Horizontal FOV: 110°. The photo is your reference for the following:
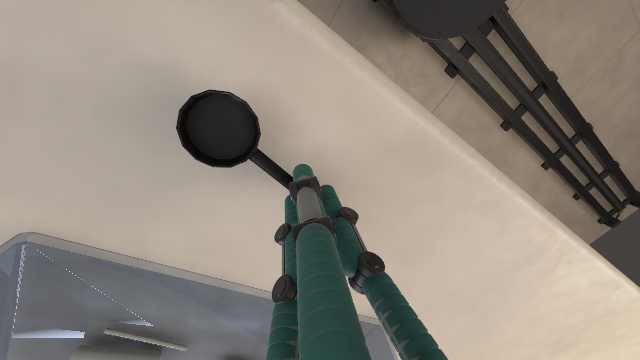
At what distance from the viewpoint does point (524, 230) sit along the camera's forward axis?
323 millimetres

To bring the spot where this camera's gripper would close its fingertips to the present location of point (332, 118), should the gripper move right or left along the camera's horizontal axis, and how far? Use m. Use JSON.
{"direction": "right", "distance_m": 0.020}

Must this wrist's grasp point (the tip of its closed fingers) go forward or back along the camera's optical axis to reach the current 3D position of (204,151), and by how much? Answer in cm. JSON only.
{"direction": "back", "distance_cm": 2.7}

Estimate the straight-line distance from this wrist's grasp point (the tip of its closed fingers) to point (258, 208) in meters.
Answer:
0.082

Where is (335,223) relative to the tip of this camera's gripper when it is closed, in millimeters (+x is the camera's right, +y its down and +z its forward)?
(18, 15, -32)

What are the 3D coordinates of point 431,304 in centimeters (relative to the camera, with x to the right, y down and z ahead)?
(18.8, 21.0, 37.9)

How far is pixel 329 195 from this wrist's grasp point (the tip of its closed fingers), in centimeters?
1.6

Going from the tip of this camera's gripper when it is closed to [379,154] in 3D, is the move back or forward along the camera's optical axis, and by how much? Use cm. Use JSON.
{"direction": "forward", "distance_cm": 5.1}

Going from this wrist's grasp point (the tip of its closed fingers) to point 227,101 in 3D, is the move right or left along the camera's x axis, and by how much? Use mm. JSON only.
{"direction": "left", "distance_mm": 50}

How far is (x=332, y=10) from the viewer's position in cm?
80.5

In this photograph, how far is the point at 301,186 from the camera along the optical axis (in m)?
0.134

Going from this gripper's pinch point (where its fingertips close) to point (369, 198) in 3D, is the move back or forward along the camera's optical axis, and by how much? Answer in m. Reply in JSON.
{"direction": "forward", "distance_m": 0.075}

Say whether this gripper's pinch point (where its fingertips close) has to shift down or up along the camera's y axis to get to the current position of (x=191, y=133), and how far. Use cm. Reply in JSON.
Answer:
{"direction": "up", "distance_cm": 4.2}

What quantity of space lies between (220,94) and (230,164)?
4.4 centimetres

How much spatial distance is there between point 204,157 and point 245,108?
4.2 cm

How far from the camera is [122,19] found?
0.148 metres

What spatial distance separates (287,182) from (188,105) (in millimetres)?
79

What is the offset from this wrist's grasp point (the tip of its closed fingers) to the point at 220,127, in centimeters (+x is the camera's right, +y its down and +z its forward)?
(-5.6, -4.7, -2.9)

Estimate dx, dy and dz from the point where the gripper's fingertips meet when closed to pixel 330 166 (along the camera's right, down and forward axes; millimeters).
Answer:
(19, -26, 48)

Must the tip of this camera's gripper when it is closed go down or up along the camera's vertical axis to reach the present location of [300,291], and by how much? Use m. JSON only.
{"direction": "down", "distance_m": 0.019}
